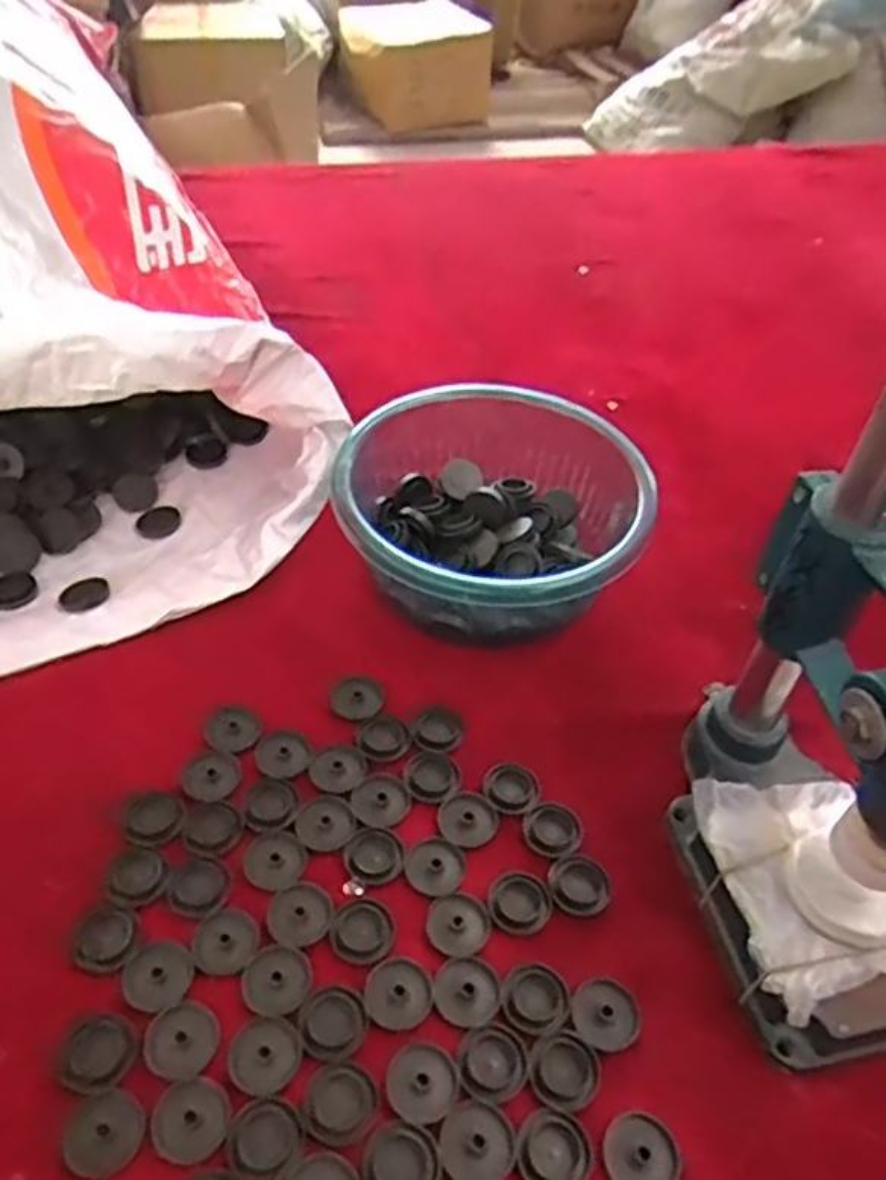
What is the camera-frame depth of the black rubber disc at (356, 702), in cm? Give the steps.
Edges: (329, 699), (384, 699)
True span parallel to the image plane ≈ 3.5 cm
Span in pixels = 384 − 329 = 55 px
Focal length ≈ 860 px
Distance = focal length × true span ÷ span in pixels = 860 × 3.5 ÷ 55 = 54.7 cm
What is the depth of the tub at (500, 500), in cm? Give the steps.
Edges: (331, 507), (659, 507)
True span parallel to the image plane ≈ 23.0 cm
Span in pixels = 659 − 331 = 328 px
Distance = focal length × true span ÷ span in pixels = 860 × 23.0 ÷ 328 = 60.3 cm
